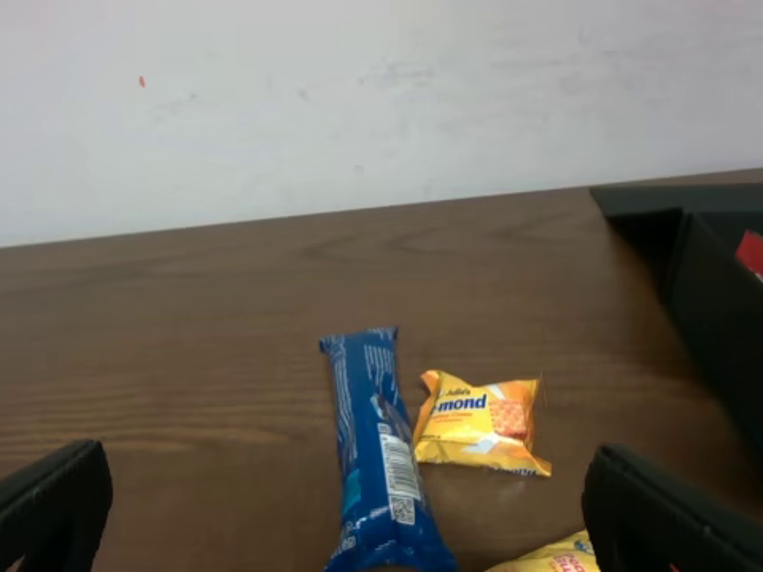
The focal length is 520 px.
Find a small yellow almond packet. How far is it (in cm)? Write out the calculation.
Position in the image: (474, 423)
Edges: (419, 416), (533, 427)
Size in pixels = sqrt((533 - 419)**2 + (427 - 416)**2) = 115 px
True size ~ 6.2 cm
Distance = focal length * true size / size in pixels = 520 * 6.2 / 115 = 28.0 cm
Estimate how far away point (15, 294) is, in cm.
52.3
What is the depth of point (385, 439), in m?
0.259
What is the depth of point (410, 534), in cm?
22.2
